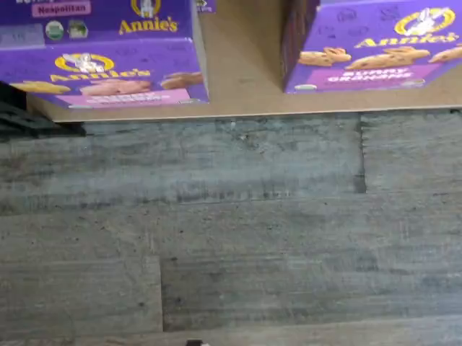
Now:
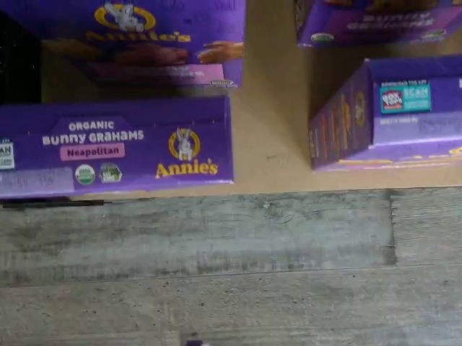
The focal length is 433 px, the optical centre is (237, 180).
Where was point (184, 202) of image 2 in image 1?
[163, 135]
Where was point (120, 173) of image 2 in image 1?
[86, 29]
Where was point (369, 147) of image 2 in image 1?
[318, 10]
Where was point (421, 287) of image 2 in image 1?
[389, 214]
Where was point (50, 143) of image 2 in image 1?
[22, 1]
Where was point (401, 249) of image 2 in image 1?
[370, 178]
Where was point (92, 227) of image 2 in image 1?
[75, 158]
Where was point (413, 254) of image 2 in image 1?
[382, 183]
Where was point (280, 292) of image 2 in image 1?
[256, 219]
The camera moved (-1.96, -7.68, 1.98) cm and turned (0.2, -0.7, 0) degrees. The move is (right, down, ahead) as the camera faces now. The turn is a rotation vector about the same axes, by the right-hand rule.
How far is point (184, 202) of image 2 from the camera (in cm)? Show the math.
In image 1: (163, 135)
Lens distortion: small
Corrected for the turn = (163, 135) rotated by (-0.2, 0.7, 0) degrees = (168, 137)
Disparity in y = 137 - 202 = -65 px
Pixels from centre = 137 - 180 = -43 px
Depth = (focal length · move down - pixels from centre · move ahead) / disparity = (433 · (-7.68) - (-43) · 1.98) / (-65) = (-3325.44 - (-85.14)) / (-65) = -3240.3 / (-65) = 49.9 cm
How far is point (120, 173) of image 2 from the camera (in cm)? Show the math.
In image 1: (86, 29)
Lens distortion: small
Corrected for the turn = (86, 29) rotated by (-0.2, 0.7, 0) degrees = (92, 31)
Disparity in y = 31 - 173 = -142 px
Pixels from centre = 31 - 180 = -149 px
Depth = (focal length · move down - pixels from centre · move ahead) / disparity = (433 · (-7.68) - (-149) · 1.98) / (-142) = (-3325.44 - (-295.02)) / (-142) = -3030.42 / (-142) = 21.3 cm
